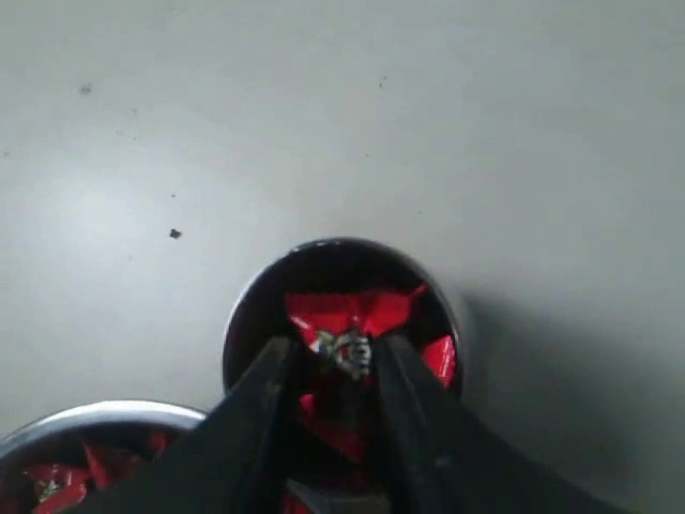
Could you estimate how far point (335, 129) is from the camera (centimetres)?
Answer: roughly 24.6 centimetres
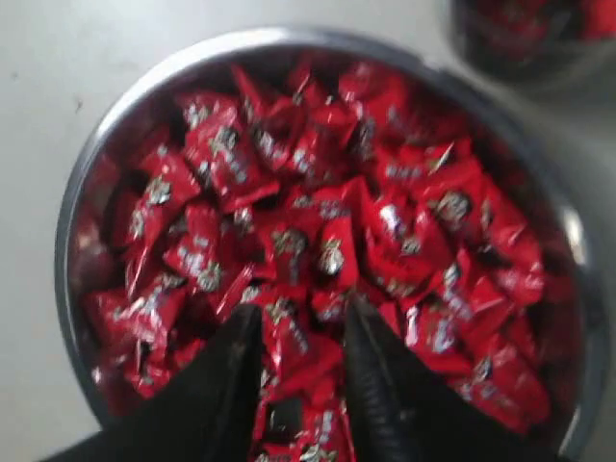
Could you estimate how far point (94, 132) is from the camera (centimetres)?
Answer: roughly 22.1 centimetres
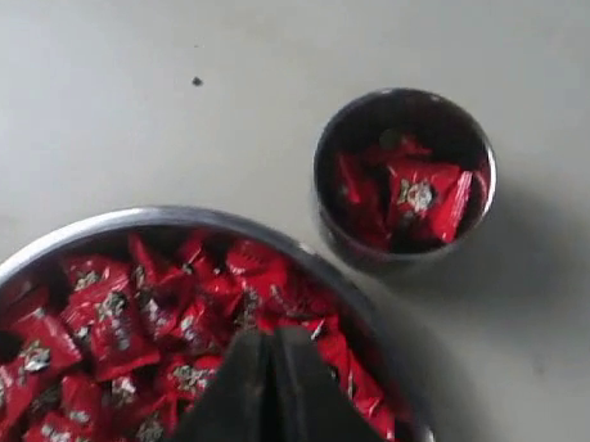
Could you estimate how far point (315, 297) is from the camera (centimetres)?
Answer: roughly 28.1 centimetres
